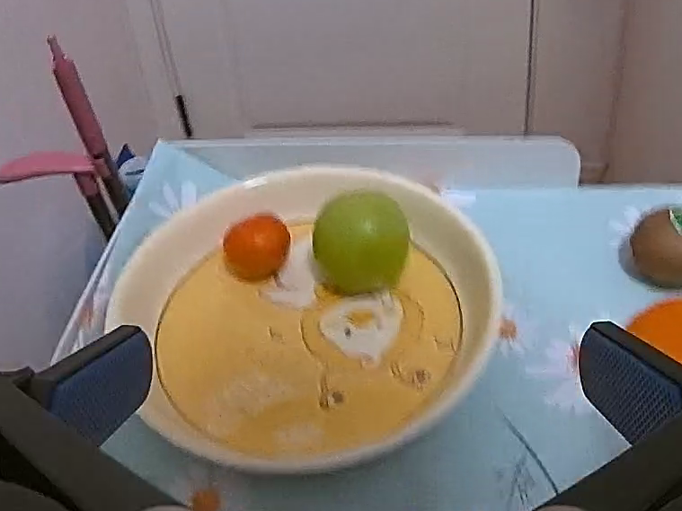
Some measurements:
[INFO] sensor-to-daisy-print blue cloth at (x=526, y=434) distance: 0.291 metres
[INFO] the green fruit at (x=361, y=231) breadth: 0.050 metres
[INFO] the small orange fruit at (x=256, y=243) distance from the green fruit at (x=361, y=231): 0.060 metres
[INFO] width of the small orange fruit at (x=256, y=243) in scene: 0.038 metres
